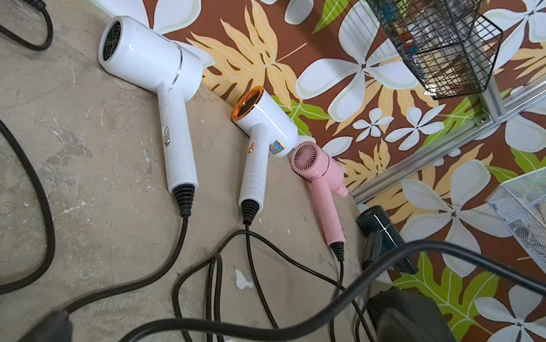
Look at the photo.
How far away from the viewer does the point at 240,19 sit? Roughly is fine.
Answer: Its depth is about 20 in.
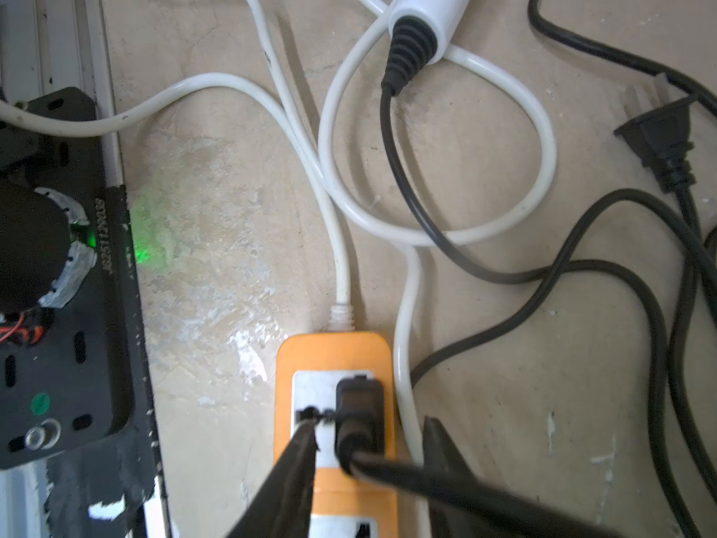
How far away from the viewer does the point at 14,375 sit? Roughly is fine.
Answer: Its depth is about 6 in.
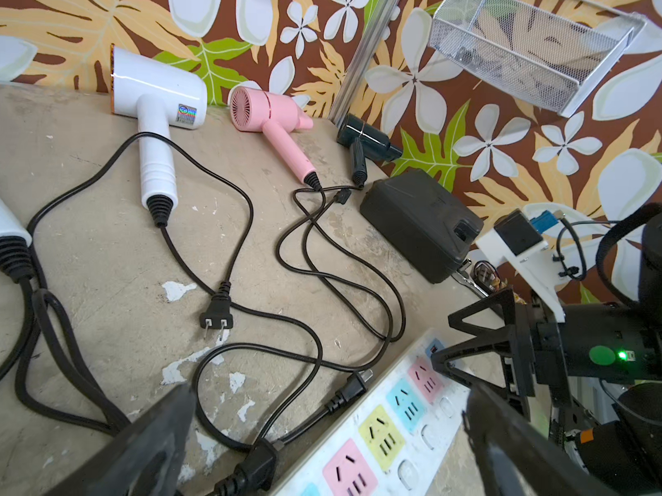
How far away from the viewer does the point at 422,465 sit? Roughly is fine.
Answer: Its depth is about 9 in.
